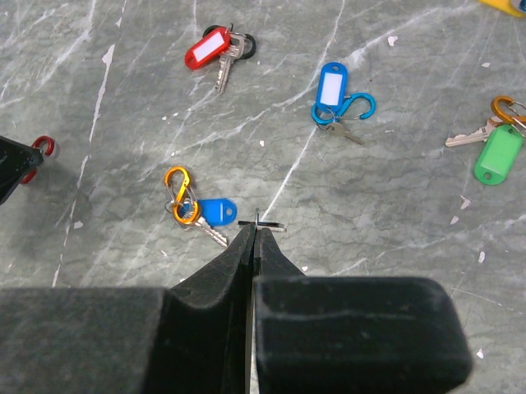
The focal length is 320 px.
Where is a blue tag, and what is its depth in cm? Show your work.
Position in the image: (333, 77)
Edges: (318, 85), (344, 90)
Size in the image = √((344 − 318)² + (90 − 85)²) = 26 px
True size ≈ 2.2 cm
Distance from the camera = focal length × true size / size in the image = 320 × 2.2 / 26 = 27.1 cm
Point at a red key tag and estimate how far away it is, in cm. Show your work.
Position in the image: (214, 44)
Edges: (186, 65), (229, 32)
Size in the image = √((229 − 186)² + (65 − 32)²) = 54 px
True size ≈ 4.9 cm
Distance from the camera = focal length × true size / size in the image = 320 × 4.9 / 54 = 29.0 cm
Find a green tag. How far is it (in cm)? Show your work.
Position in the image: (496, 160)
Edges: (484, 183), (512, 127)
Size in the image = √((512 − 484)² + (183 − 127)²) = 63 px
True size ≈ 4.9 cm
Distance from the camera = focal length × true size / size in the image = 320 × 4.9 / 63 = 24.9 cm
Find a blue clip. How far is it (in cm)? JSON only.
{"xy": [337, 115], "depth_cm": 26.1}
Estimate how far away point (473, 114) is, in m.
0.253
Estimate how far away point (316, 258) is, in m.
0.250
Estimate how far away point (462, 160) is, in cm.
24.8
